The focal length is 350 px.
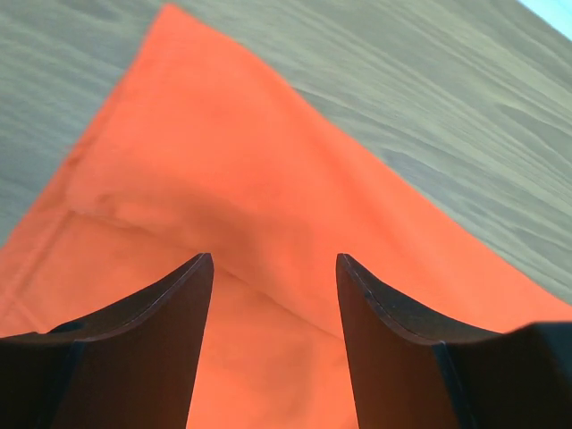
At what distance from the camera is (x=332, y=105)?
0.708 ft

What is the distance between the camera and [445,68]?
0.230 m

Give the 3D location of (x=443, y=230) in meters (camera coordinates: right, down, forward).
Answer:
(0.105, 0.008, 0.236)

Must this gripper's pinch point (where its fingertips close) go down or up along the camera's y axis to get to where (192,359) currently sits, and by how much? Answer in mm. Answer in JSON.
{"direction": "down", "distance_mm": 29}

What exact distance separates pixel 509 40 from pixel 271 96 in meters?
0.174

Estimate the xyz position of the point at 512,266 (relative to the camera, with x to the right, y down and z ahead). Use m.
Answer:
(0.161, 0.034, 0.249)

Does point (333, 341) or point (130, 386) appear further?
point (333, 341)

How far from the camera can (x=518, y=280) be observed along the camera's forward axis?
0.821 ft

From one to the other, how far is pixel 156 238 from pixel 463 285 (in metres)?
0.204

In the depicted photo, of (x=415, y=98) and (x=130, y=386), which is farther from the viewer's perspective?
(x=415, y=98)

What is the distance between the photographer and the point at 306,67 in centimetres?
21.1

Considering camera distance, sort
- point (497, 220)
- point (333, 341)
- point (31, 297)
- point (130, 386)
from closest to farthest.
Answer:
point (130, 386) → point (31, 297) → point (333, 341) → point (497, 220)

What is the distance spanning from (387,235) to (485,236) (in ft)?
0.247

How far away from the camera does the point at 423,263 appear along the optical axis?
23.4 centimetres

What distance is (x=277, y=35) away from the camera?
0.207 metres

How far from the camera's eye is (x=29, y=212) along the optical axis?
7.30 inches

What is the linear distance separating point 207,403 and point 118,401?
16.0 cm

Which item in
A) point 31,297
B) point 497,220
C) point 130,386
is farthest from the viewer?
point 497,220

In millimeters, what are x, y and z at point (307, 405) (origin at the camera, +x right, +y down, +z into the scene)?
(13, 119, 222)

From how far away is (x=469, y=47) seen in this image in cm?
23.3

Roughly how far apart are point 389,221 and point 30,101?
0.216 m

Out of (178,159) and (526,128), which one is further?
(526,128)

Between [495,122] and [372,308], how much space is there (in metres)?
0.215

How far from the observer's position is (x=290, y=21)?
0.683 ft

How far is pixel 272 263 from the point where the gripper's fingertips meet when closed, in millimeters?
65

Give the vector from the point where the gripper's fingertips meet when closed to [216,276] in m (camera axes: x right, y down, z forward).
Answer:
(-0.036, 0.015, 0.057)

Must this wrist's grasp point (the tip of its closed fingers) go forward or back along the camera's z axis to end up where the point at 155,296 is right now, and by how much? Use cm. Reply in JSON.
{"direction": "back", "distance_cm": 5.2}
